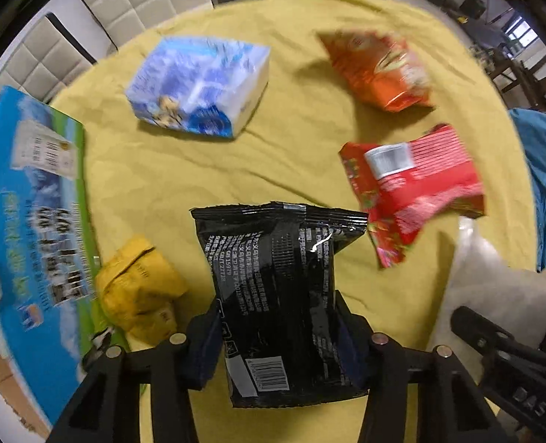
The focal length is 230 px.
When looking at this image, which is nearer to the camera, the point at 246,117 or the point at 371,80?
the point at 371,80

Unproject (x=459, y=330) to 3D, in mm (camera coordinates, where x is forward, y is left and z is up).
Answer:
(97, -121, -69)

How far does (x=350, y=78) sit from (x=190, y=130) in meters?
0.12

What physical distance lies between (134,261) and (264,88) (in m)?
0.15

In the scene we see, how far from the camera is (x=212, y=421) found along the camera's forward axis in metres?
0.14

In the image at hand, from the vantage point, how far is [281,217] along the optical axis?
4.07 inches

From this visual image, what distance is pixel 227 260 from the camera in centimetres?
10.1

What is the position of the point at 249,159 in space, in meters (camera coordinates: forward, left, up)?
(0.150, 0.016, 0.042)

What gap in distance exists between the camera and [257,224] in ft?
0.35

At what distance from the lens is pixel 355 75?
12.8 cm

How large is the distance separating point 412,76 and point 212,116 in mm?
138

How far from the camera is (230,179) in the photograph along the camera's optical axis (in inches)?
5.92

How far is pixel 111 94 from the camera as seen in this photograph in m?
0.15

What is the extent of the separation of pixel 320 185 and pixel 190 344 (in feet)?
0.39

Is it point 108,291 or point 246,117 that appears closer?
point 108,291

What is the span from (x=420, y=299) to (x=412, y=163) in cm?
9.7

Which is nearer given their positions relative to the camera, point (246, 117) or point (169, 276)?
point (169, 276)

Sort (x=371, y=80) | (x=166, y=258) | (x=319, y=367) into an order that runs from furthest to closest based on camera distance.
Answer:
(x=166, y=258)
(x=371, y=80)
(x=319, y=367)

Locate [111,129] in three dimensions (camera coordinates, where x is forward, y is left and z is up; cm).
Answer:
(15.6, 14.7, 8.7)

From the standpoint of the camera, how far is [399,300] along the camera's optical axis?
0.443ft

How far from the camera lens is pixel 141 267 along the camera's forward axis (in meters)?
0.12

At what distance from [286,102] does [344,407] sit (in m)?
0.25

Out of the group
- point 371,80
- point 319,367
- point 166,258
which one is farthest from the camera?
point 166,258
